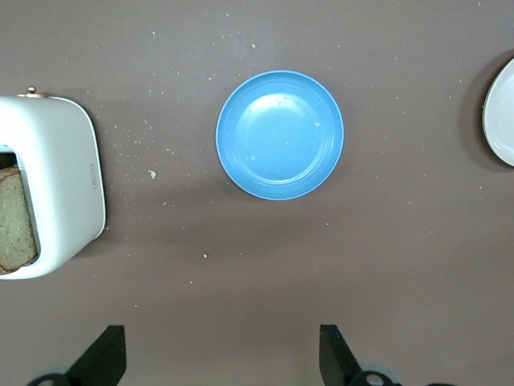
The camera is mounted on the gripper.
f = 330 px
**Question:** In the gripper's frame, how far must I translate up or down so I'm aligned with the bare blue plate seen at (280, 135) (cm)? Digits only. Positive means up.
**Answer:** 14.4

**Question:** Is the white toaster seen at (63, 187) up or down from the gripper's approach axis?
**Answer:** up

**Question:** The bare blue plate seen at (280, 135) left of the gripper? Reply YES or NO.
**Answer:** NO

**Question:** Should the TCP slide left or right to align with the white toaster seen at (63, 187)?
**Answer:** left

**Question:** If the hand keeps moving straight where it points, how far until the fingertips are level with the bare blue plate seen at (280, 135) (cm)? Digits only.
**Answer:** 37.7

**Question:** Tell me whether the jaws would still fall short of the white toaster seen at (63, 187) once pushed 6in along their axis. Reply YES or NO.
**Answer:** YES

